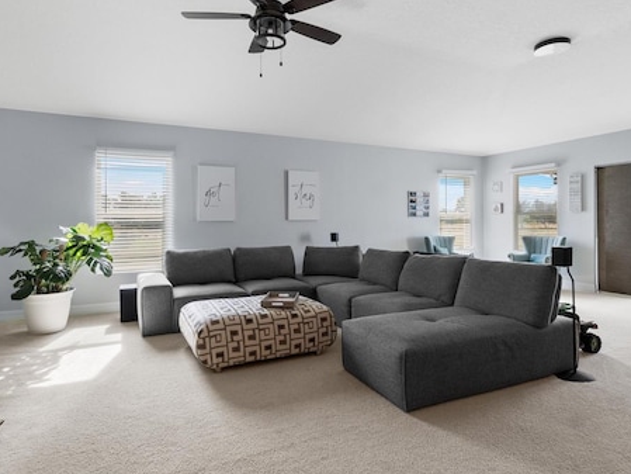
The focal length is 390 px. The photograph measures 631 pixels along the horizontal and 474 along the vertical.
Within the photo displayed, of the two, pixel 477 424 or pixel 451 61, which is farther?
pixel 451 61

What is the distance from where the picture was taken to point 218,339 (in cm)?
315

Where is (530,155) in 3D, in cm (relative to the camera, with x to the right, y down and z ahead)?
(412, -156, 741)

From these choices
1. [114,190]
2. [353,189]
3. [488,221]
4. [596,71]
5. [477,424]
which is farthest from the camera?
[488,221]

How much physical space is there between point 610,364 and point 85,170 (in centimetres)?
612

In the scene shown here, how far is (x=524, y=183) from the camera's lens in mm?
7580

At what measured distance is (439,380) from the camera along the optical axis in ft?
8.26

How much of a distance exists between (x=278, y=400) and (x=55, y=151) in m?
4.50

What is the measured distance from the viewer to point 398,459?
77.2 inches

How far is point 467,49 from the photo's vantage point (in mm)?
4188

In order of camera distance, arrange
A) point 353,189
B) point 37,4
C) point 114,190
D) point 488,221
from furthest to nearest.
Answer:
point 488,221, point 353,189, point 114,190, point 37,4

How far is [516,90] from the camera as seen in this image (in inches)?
202

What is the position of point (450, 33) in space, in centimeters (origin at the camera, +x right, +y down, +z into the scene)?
(133, -201, 381)

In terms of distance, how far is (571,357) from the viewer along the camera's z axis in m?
3.01

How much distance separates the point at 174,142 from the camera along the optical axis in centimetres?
567

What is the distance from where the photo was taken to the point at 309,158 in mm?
6564

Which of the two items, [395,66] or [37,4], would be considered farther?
[395,66]

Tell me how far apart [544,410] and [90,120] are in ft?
19.2

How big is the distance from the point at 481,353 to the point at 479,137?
5234 mm

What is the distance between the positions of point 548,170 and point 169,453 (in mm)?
7527

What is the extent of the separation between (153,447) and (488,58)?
15.7ft

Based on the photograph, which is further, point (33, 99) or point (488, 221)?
point (488, 221)

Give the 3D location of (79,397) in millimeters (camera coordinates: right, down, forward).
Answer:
(-1610, 1093, 2738)
